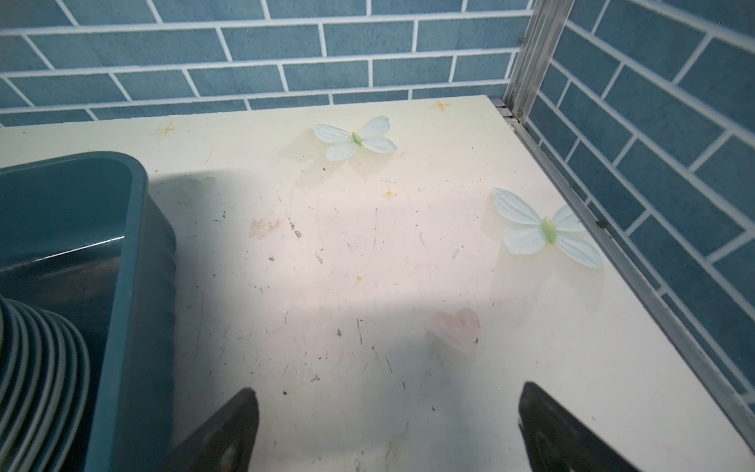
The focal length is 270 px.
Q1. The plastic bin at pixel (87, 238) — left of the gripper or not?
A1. yes

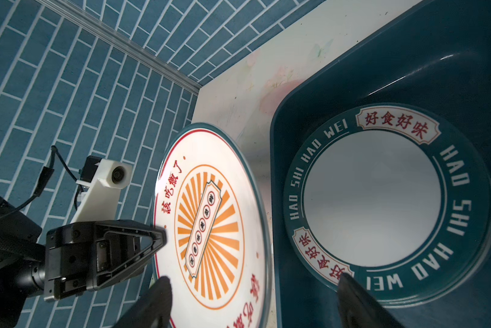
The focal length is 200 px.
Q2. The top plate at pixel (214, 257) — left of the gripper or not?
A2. yes

